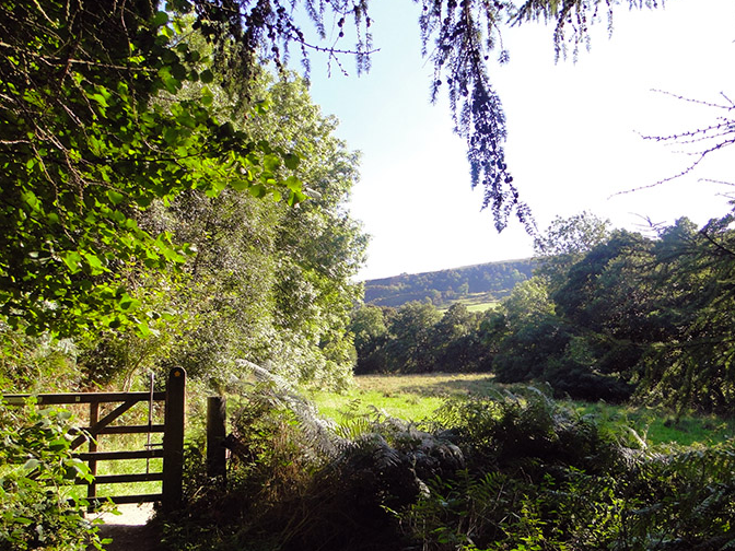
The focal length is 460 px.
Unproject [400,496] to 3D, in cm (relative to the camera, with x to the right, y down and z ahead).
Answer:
(30, 198, 403)

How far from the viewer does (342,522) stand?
4.12 meters

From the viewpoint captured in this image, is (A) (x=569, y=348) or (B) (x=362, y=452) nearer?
(B) (x=362, y=452)

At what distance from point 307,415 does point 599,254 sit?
24565 millimetres

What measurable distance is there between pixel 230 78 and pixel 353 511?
12.0 feet

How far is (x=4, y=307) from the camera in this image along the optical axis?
2.94m

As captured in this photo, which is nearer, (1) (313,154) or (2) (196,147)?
(2) (196,147)

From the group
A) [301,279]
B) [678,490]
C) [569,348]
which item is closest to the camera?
[678,490]

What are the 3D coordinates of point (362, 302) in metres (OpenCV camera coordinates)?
(-0.22, 1.32, 22.31)

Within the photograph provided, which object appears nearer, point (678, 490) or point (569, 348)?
point (678, 490)

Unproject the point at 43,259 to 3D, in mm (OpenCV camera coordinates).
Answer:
(-1891, -90, 2725)

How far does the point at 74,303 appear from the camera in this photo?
308 cm

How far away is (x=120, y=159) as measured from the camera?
2.71 metres

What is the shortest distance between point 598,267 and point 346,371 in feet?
48.4

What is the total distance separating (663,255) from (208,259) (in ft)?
33.9

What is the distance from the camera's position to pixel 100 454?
209 inches

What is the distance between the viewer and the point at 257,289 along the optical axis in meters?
12.8

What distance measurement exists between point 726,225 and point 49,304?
213 inches

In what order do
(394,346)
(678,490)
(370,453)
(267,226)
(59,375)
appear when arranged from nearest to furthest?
(678,490) < (370,453) < (59,375) < (267,226) < (394,346)

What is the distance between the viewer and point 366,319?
55.9m

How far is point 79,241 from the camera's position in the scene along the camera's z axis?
2.76m

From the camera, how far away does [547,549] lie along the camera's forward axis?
2.86 m

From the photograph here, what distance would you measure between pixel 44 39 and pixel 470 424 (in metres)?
5.03
